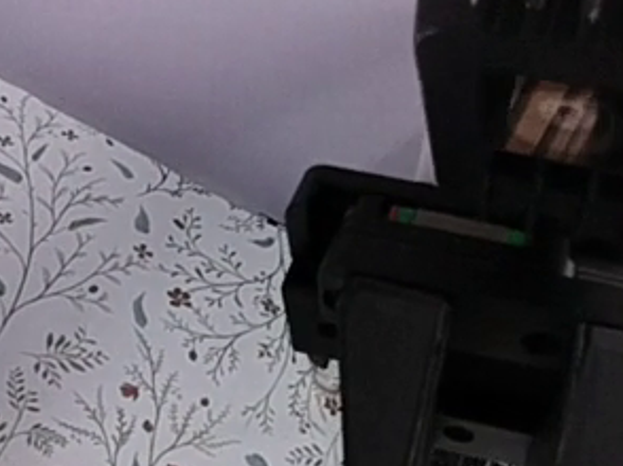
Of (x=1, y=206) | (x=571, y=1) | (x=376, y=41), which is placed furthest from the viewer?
(x=376, y=41)

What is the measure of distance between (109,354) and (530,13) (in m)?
0.393

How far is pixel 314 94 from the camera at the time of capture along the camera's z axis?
621 millimetres

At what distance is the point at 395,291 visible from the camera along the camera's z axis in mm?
129

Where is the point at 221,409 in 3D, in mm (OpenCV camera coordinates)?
(-57, 108, 434)

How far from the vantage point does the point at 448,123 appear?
94mm

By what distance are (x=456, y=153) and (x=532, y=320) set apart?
0.138 ft

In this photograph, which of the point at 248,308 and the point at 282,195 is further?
the point at 282,195

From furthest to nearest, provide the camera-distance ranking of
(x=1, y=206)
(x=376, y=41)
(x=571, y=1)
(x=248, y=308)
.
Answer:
1. (x=376, y=41)
2. (x=248, y=308)
3. (x=1, y=206)
4. (x=571, y=1)

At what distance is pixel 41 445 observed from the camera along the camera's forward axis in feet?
1.139

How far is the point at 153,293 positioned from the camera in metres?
0.483

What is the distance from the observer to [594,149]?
0.088 meters

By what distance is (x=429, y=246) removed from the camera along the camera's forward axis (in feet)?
0.444

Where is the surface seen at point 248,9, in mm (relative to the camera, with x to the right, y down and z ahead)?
(-55, -187, 587)

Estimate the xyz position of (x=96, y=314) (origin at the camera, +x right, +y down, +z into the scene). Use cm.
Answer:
(-13.6, 4.9, 44.0)

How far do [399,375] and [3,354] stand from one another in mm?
319

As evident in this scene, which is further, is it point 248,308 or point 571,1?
point 248,308

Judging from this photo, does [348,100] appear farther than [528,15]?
Yes

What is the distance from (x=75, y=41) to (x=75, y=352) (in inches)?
12.65

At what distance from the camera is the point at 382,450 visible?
0.119m

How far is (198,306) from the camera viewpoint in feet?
1.627

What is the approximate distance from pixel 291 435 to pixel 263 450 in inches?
1.10

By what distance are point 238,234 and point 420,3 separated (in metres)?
0.517
